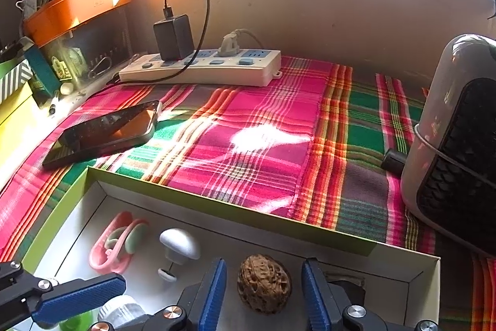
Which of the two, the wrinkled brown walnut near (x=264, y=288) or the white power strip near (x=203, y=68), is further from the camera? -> white power strip
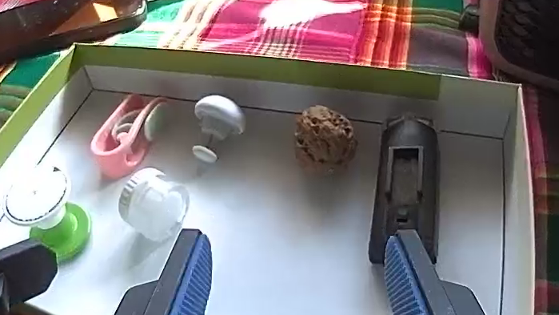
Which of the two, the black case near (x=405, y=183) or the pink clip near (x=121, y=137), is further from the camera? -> pink clip
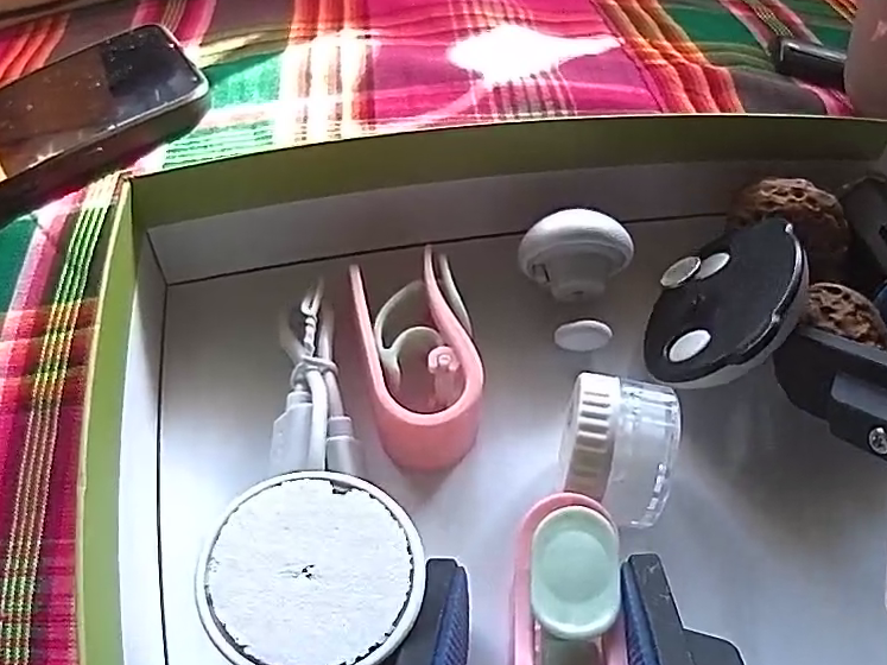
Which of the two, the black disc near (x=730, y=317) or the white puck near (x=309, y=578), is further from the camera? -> black disc
